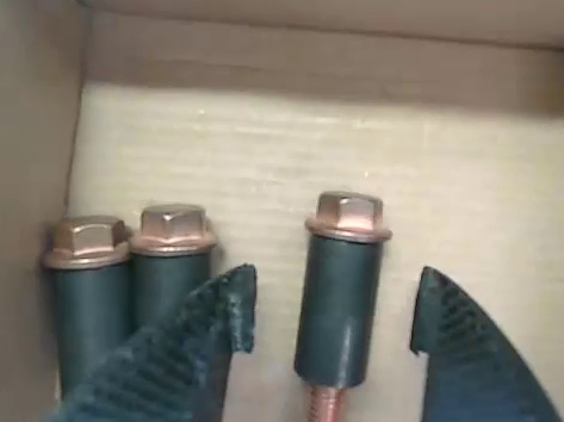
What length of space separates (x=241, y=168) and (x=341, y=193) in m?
0.029

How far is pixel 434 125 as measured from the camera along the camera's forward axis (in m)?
0.138

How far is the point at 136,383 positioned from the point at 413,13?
9.3 centimetres

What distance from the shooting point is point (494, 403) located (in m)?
0.086

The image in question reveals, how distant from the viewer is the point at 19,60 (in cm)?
10.4

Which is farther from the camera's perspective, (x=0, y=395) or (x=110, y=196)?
(x=110, y=196)

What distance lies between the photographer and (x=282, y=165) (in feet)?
0.457

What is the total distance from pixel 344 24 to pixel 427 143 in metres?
0.037

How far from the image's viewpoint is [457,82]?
137 mm

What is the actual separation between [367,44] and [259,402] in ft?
0.322

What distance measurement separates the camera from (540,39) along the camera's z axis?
12.8 centimetres

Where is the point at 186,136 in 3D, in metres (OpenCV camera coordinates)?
(-0.025, -0.019, 0.139)

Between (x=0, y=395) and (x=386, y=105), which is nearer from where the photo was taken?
(x=0, y=395)

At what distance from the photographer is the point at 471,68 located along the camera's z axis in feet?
0.448

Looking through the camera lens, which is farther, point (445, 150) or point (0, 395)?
point (445, 150)

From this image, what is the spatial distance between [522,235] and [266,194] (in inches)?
2.69

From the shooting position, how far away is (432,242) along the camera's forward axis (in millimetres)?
141

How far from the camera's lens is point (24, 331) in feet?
0.394

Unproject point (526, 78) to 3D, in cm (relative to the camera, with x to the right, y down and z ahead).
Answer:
(6.4, -3.5, 13.6)

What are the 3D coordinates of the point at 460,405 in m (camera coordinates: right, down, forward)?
(0.028, 0.031, 0.085)

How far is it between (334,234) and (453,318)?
3.1 cm
